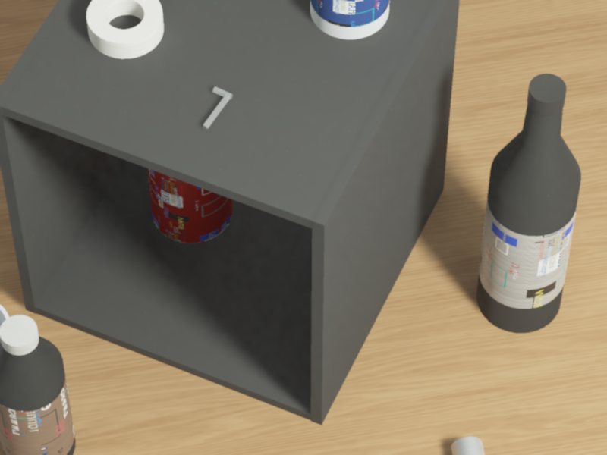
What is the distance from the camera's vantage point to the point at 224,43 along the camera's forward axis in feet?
6.169

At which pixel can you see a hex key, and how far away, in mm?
(218, 107), 1836 mm

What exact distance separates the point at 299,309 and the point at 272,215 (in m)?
0.106

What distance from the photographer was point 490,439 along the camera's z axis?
2011 millimetres

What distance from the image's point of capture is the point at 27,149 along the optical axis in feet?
6.326

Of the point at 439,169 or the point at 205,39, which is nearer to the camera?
the point at 205,39

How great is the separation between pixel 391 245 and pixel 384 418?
0.494 feet

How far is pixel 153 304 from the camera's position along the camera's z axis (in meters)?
2.079

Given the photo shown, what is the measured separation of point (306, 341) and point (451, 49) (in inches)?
11.41

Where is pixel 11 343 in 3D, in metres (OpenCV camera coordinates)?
(-0.232, 0.092, 1.852)

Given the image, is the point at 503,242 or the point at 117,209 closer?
the point at 503,242

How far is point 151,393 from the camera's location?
6.683 ft

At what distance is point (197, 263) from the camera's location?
2.105 metres

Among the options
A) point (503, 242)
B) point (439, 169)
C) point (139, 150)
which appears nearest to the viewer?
point (139, 150)

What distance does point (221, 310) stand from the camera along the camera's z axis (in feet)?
6.809

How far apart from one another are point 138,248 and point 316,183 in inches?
14.06

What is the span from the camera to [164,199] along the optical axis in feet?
6.791

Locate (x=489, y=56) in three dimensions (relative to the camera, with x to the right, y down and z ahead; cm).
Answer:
(18.0, -16.6, 225.9)
